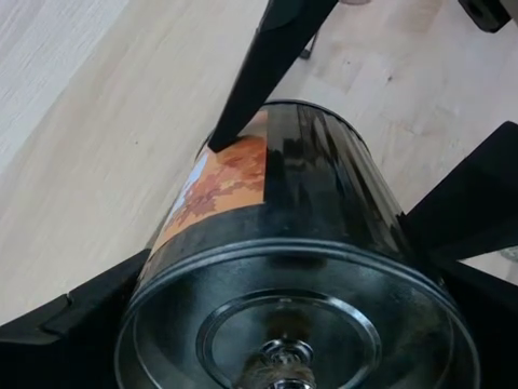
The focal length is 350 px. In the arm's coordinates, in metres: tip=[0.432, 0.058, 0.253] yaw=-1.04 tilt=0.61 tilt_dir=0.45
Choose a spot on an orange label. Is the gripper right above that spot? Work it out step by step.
Orange label: at (219, 185)
Spot straight below the gripper: (276, 259)
Offset right in the picture: about -0.016 m
Offset up in the picture: about 0.015 m
Picture right, in the arm's axes = (cos(yaw), sin(yaw)) = (cos(-1.04), sin(-1.04)) = (0.506, -0.862)
Picture up, in the arm's axes = (-sin(yaw), cos(yaw)) = (0.862, 0.506)
Move = offset right * picture right + offset up * picture up = -0.016 * (0.506, -0.862) + 0.015 * (0.862, 0.506) = (0.005, 0.021) m
Target = tip + move = (0.432, 0.058) + (0.005, 0.021) = (0.437, 0.079) m
Distance to move = sqrt(0.005^2 + 0.021^2) = 0.022 m
Lined up (within 0.02 m)? 0.022 >= 0.02, so no
